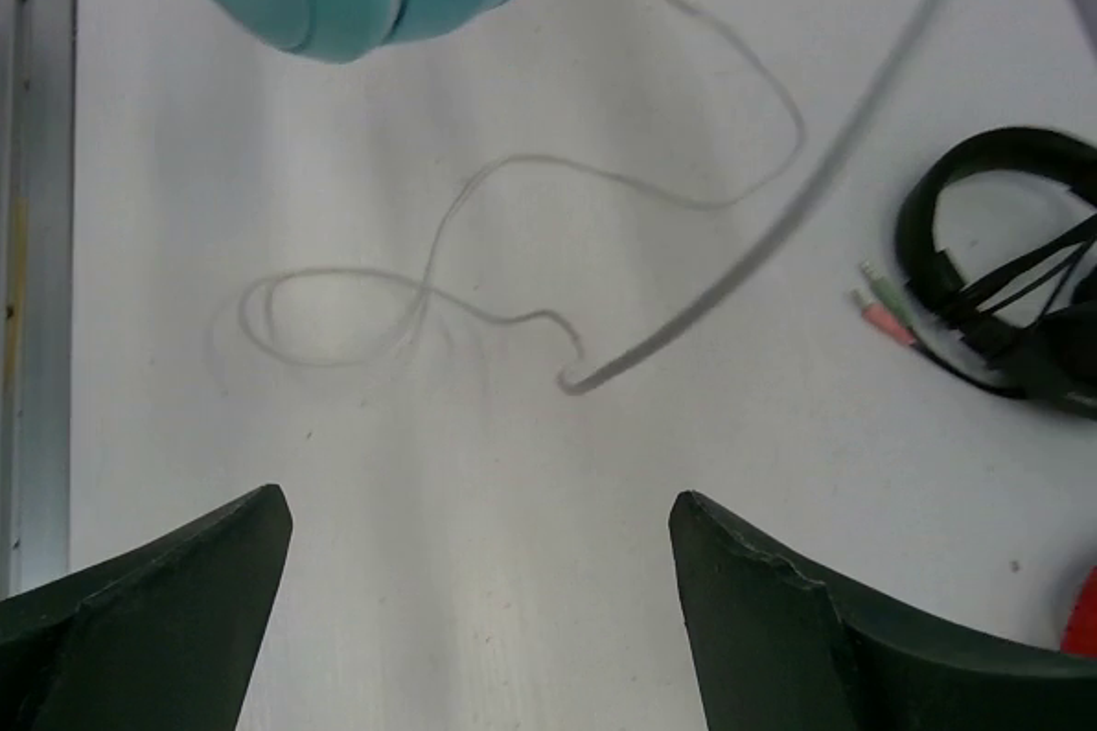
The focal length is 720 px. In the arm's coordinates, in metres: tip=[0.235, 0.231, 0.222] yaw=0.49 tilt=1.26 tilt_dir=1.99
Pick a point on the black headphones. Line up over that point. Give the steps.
Black headphones: at (1046, 358)
Spot straight below the gripper: (401, 615)
Gap right in the image ≈ 0.334 m
Gap up in the image ≈ 0.139 m
Image right, in the arm's axes = (cos(yaw), sin(yaw)) = (cos(0.49), sin(0.49)) = (0.882, 0.471)
Image up, in the arm's axes = (-sin(yaw), cos(yaw)) = (-0.471, 0.882)
Move = gap right × image right + gap up × image up = 0.334 × (0.882, 0.471) + 0.139 × (-0.471, 0.882) = (0.229, 0.280) m
Goal = tip + move = (0.235, 0.231) + (0.229, 0.280) = (0.464, 0.511) m
Length of the move = √(0.229² + 0.280²) = 0.362 m
Lined up already (within 0.02 m)? 0.362 ≥ 0.02, so no
